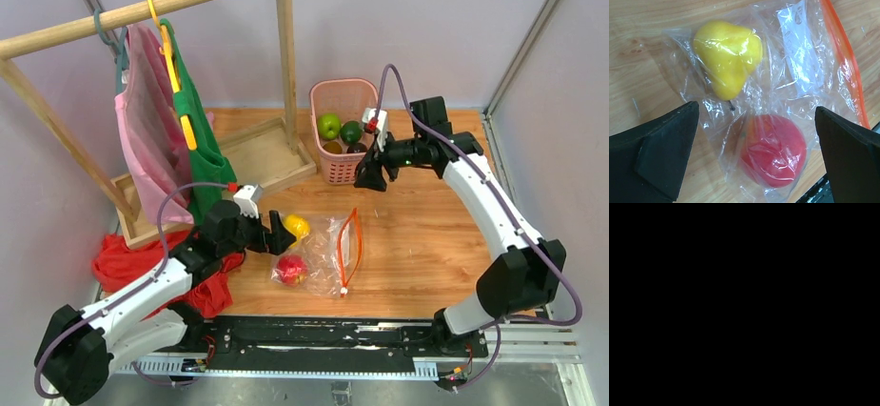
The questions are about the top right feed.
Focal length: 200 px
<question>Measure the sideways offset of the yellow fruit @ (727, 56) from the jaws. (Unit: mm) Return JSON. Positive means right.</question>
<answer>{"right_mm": -30}</answer>
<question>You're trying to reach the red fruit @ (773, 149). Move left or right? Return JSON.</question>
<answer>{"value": "right"}</answer>
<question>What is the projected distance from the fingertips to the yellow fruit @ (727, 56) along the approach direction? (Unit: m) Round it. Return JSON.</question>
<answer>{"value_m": 0.07}</answer>
